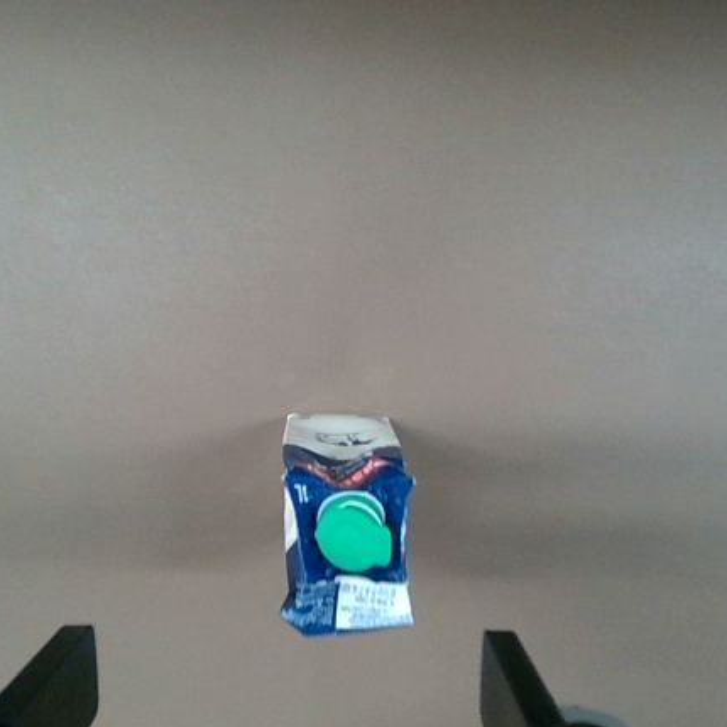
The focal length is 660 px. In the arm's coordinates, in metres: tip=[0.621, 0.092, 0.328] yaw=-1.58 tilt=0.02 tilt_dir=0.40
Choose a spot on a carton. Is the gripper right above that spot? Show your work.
Carton: at (345, 541)
Going straight down, the gripper lands at: (314, 508)
Gap right in the image ≈ 0.014 m
Gap up in the image ≈ -0.013 m
Image right, in the arm's axes = (cos(yaw), sin(yaw)) = (cos(-1.58), sin(-1.58)) = (-0.009, -1.000)
Image up, in the arm's axes = (-sin(yaw), cos(yaw)) = (1.000, -0.009)
Move = gap right × image right + gap up × image up = 0.014 × (-0.009, -1.000) + (-0.013) × (1.000, -0.009) = (-0.013, -0.014) m
Goal = tip + move = (0.621, 0.092) + (-0.013, -0.014) = (0.608, 0.078) m
Length of the move = √((-0.013)² + (-0.014)²) = 0.019 m
Lined up (within 0.02 m)? 0.019 < 0.02, so yes
